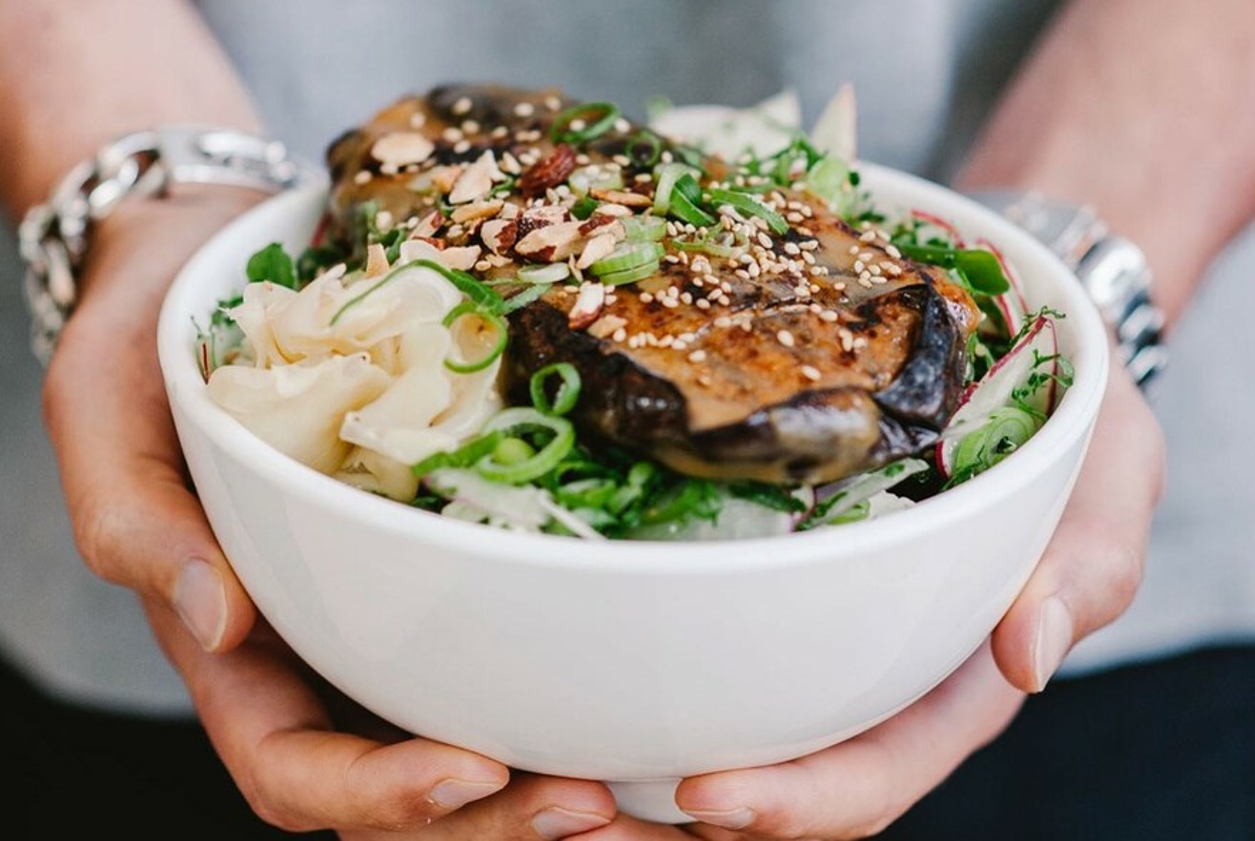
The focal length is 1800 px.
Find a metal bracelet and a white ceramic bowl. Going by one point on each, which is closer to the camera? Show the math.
Metal bracelet: pixel (126, 180), depth ≈ 42.5 cm
White ceramic bowl: pixel (629, 606), depth ≈ 27.1 cm
Comparison: 27.1 < 42.5
Answer: white ceramic bowl
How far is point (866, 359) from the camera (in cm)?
30.0
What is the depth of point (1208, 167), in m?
0.487
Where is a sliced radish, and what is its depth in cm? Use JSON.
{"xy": [1004, 388], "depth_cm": 32.6}
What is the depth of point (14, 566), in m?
0.516
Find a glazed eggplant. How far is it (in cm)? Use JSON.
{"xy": [665, 285], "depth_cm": 31.2}
